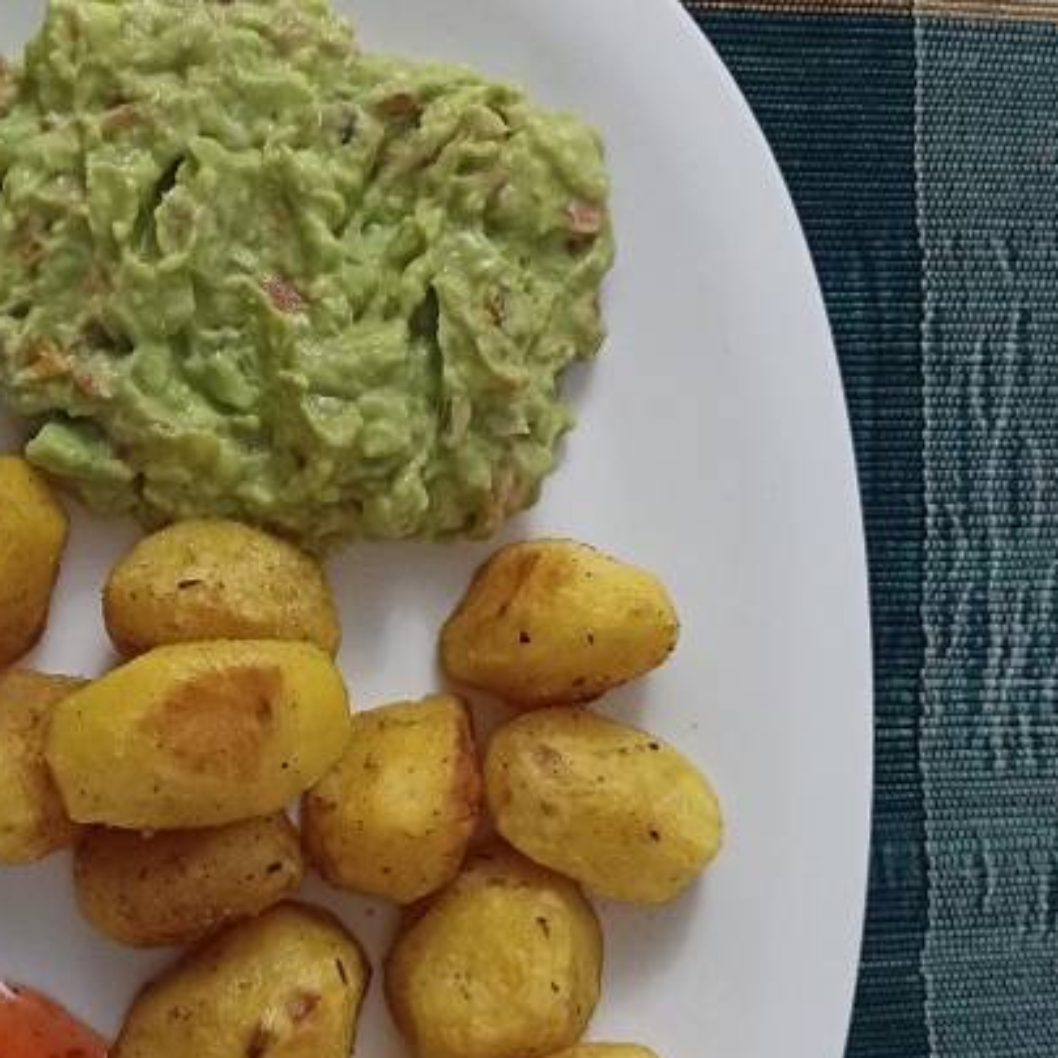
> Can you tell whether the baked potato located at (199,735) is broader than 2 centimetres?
Yes.
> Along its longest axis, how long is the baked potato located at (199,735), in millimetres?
It measures roughly 54 millimetres.
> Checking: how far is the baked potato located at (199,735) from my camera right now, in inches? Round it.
Somewhere near 20 inches.
